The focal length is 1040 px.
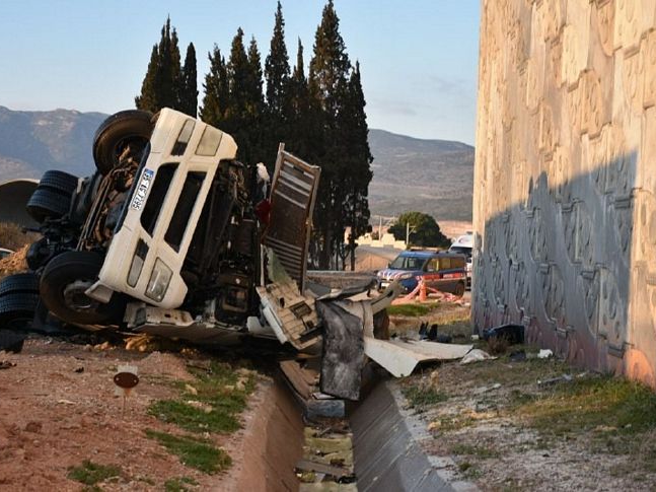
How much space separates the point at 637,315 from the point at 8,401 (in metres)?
5.79

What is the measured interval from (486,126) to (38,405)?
14556 millimetres

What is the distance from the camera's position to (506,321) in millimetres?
17770

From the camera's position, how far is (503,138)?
1890 centimetres

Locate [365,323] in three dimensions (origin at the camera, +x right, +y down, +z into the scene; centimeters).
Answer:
(55, 113, 1519)

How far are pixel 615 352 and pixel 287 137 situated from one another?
122 ft

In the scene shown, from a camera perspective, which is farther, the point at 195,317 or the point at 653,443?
the point at 195,317

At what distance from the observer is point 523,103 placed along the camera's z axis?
1669 cm

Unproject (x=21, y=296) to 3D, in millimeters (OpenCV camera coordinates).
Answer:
(-4658, 771, 15768)

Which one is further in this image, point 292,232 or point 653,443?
point 292,232

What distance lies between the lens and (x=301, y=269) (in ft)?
52.4

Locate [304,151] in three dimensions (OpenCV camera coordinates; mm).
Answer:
(-1053, -4257, 46869)

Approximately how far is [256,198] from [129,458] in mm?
8204

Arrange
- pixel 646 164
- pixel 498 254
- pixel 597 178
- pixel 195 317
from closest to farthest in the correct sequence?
pixel 646 164 < pixel 597 178 < pixel 195 317 < pixel 498 254

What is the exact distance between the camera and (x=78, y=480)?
6.95 m

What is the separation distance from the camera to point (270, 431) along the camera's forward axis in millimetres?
12152

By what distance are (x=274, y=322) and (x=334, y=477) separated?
2.67 metres

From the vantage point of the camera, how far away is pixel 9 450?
7.16 m

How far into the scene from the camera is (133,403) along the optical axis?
1036cm

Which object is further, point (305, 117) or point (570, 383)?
point (305, 117)

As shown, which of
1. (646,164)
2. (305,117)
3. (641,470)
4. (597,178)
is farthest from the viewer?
(305,117)

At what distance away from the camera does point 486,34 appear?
22663mm

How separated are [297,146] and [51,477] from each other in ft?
132
